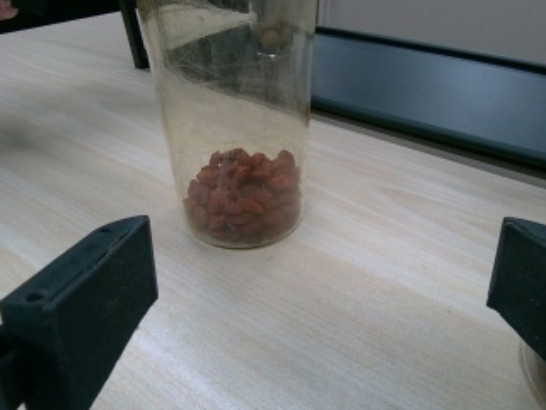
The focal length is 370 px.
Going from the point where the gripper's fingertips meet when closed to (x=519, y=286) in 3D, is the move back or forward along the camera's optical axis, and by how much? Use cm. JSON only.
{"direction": "back", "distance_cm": 2.9}

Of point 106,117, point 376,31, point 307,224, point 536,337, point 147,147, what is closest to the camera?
point 536,337

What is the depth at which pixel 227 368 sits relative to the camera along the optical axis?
13.3 centimetres

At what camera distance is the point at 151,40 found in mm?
136

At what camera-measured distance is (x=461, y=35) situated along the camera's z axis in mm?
1443

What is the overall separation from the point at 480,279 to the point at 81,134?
269 millimetres

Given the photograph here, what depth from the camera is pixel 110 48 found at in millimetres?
437

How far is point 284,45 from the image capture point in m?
0.13

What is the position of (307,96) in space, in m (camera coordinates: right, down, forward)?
(0.015, -0.046, 0.158)

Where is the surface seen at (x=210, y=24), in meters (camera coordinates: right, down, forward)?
(-0.020, -0.060, 0.123)

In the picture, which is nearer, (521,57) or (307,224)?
(307,224)

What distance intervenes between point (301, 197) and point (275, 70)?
68 millimetres

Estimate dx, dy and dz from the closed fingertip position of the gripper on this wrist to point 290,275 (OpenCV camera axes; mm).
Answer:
(-5, 25, 54)

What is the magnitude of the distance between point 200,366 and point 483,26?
1.67 m

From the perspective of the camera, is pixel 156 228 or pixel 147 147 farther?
pixel 147 147

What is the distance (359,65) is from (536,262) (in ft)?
1.06

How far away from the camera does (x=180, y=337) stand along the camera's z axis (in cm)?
14.3

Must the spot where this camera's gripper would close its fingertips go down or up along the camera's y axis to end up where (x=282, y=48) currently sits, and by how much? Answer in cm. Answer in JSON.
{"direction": "up", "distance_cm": 6.3}

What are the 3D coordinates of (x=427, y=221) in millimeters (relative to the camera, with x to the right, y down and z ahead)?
(82, 9, 194)

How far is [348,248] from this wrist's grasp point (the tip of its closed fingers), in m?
0.07

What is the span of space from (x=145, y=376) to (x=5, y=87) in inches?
12.99

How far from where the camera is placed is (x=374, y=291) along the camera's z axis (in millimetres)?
158

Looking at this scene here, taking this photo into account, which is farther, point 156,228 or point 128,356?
point 156,228

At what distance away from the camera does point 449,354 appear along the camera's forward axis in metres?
0.14

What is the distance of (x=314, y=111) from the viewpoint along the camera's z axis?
0.974 feet

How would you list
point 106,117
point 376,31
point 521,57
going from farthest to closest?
point 376,31 > point 521,57 > point 106,117

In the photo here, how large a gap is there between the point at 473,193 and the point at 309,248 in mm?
109
